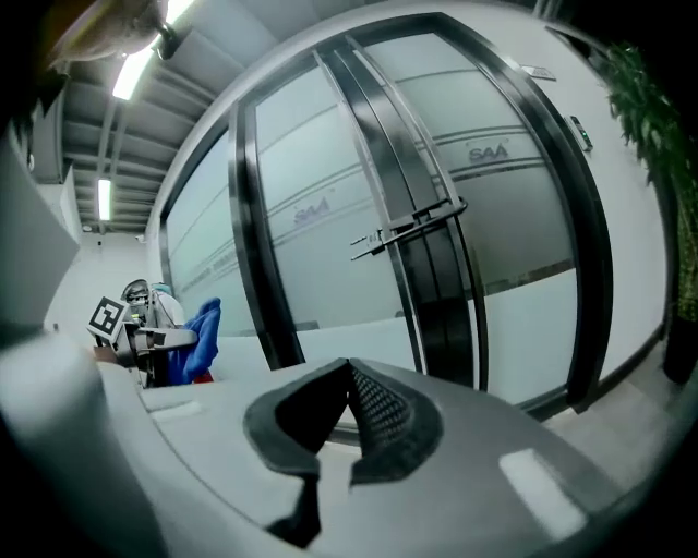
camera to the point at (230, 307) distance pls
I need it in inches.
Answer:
Approx. 40.1 inches
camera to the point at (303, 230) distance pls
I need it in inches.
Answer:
Approx. 29.7 inches
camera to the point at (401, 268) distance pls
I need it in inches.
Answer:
Approx. 23.8 inches
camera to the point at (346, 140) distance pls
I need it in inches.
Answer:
Approx. 25.2 inches
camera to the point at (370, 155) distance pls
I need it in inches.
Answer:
Approx. 23.5 inches
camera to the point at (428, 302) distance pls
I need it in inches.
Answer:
Approx. 23.4 inches
